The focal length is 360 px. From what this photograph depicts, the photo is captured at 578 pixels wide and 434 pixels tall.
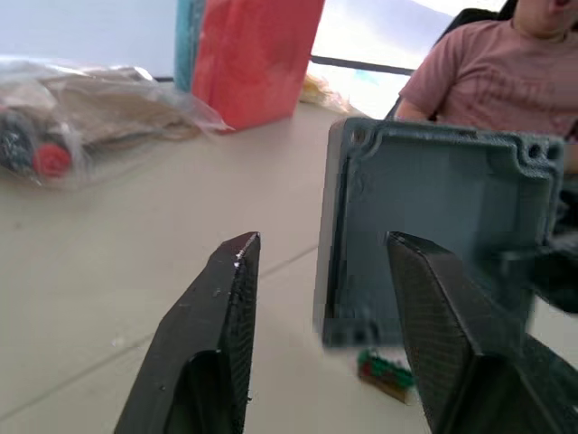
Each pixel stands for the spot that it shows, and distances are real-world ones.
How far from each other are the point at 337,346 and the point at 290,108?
1.803 feet

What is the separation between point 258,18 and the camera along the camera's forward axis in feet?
1.487

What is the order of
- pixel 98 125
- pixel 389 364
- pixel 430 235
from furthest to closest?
1. pixel 98 125
2. pixel 389 364
3. pixel 430 235

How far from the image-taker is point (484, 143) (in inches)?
4.41

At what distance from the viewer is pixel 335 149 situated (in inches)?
4.28

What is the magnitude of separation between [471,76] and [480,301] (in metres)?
1.036

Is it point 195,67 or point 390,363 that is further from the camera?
point 195,67

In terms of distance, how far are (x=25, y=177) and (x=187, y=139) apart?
0.708 ft

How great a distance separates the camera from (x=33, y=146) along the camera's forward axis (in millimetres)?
336

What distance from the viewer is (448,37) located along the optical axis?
3.042ft

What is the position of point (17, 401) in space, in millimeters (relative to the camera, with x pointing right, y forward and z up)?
(-165, 212, -113)

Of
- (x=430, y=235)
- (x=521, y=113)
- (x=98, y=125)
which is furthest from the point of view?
(x=521, y=113)

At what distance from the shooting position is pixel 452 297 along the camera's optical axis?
2.50 inches

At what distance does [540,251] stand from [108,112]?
455 millimetres

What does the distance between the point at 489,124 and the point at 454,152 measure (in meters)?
0.961

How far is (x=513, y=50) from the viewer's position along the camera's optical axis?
89.7 cm

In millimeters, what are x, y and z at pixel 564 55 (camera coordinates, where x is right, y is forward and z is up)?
(686, 876, 400)

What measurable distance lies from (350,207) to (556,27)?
1.075 meters

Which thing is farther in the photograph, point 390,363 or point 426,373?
point 390,363

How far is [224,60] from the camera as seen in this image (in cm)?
44.9

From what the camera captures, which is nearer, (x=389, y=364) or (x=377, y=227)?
(x=377, y=227)

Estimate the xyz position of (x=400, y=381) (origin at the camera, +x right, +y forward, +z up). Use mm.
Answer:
(82, 260, -122)

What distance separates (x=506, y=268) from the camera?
0.402 feet
